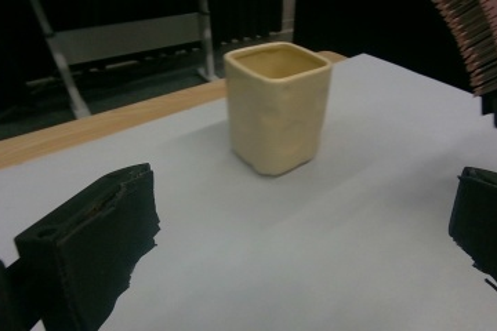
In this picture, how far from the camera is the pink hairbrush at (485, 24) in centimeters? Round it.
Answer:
Somewhere near 18 centimetres.
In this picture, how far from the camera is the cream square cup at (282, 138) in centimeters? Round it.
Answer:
Somewhere near 28 centimetres.
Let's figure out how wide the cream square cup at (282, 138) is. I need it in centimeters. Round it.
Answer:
I'd put it at 10 centimetres.
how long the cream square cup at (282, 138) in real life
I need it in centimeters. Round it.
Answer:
About 14 centimetres, I think.
